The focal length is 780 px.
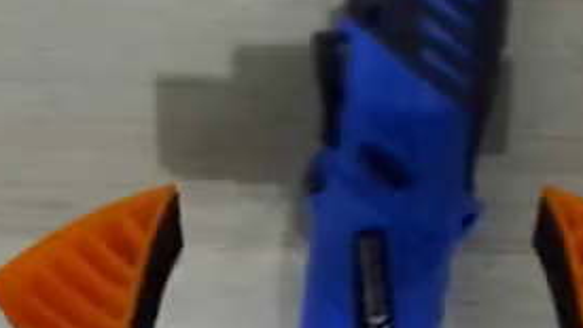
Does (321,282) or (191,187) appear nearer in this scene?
(321,282)

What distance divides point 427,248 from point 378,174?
29 millimetres

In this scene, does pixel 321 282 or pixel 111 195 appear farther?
pixel 111 195

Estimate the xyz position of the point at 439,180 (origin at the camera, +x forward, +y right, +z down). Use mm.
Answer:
(225, 44, 5)

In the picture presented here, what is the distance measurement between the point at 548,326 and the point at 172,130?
0.519 ft

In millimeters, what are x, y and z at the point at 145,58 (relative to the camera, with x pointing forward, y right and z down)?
(263, -49, -36)

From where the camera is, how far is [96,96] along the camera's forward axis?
10.59 inches

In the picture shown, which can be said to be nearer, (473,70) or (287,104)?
(473,70)

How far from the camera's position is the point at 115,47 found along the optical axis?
26.2cm

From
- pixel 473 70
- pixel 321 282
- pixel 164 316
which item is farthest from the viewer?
pixel 164 316

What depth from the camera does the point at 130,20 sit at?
0.258 m

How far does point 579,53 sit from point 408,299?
97mm

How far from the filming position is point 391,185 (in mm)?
225

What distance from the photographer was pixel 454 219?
0.234m

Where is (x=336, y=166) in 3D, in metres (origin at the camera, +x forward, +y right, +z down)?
(0.231, 0.013, 0.001)

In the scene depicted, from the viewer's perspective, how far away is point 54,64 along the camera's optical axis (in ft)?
0.873

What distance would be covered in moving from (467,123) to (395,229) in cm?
3.8

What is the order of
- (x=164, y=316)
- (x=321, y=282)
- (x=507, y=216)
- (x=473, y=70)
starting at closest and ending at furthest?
(x=473, y=70)
(x=321, y=282)
(x=507, y=216)
(x=164, y=316)

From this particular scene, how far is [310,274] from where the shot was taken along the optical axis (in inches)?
9.92

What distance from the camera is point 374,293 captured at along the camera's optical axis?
0.772 ft

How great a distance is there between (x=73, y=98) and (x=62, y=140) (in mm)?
17

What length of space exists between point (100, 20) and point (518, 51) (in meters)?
0.137

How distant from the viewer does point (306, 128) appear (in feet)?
0.876
